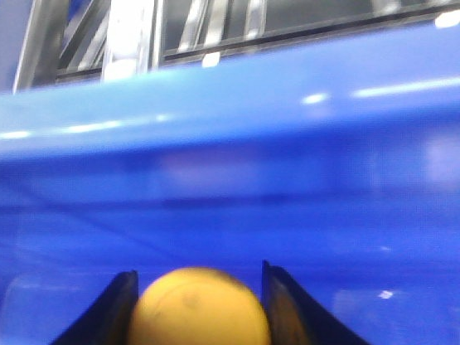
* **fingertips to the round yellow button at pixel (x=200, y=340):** 3.1 centimeters
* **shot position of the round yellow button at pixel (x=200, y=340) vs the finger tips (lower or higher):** lower
